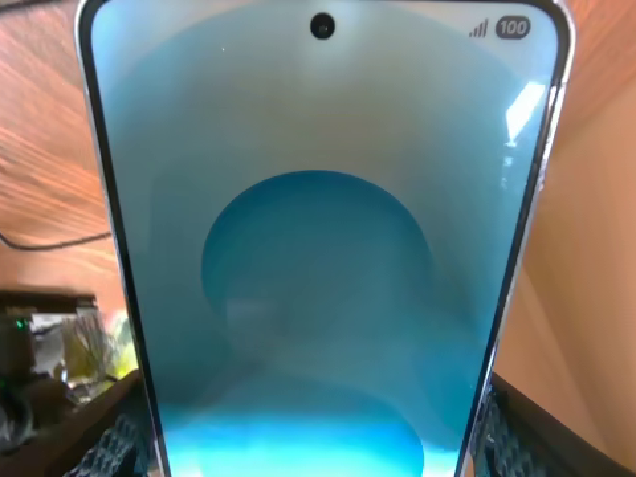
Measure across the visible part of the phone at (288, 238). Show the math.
True span ≈ 7.0 cm
Endpoints: (115, 238), (522, 238)
Span in pixels = 522 − 115 = 407 px
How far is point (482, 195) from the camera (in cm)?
7.0
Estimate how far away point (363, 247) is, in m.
0.075
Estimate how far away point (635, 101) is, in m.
0.483
